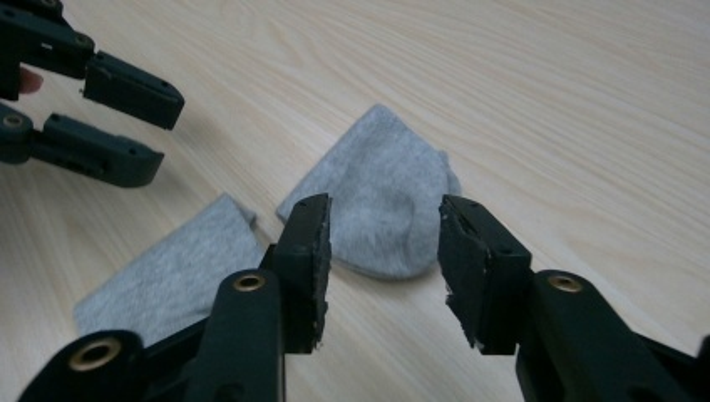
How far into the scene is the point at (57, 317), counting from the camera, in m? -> Depth: 0.161 m.
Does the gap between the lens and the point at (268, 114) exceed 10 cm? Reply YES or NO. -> YES
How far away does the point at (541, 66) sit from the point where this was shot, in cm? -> Its depth is about 26.2 cm.
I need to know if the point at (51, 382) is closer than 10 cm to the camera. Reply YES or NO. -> YES
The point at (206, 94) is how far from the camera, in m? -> Close to 0.245 m.
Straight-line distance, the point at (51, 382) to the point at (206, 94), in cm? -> 22.4 cm
